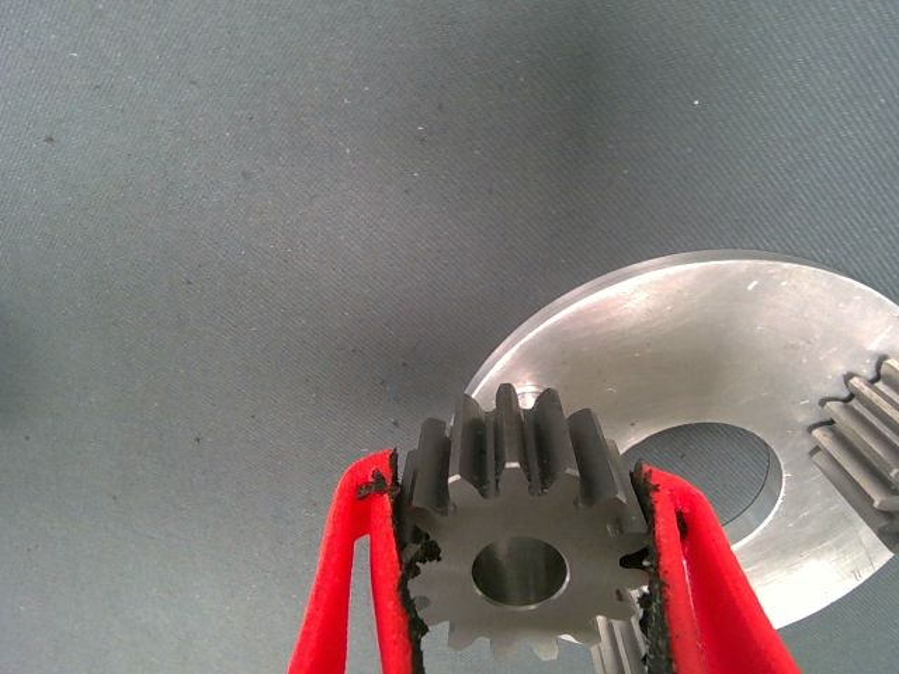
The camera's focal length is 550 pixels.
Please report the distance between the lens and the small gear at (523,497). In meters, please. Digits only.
0.077
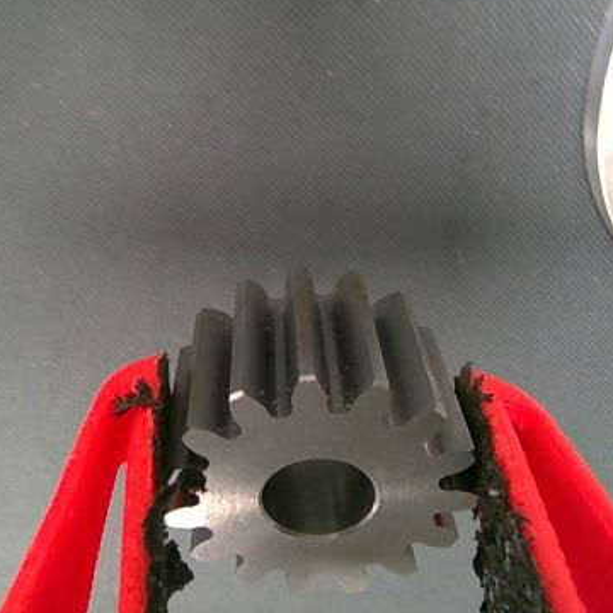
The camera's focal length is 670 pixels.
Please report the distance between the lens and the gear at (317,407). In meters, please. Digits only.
0.078
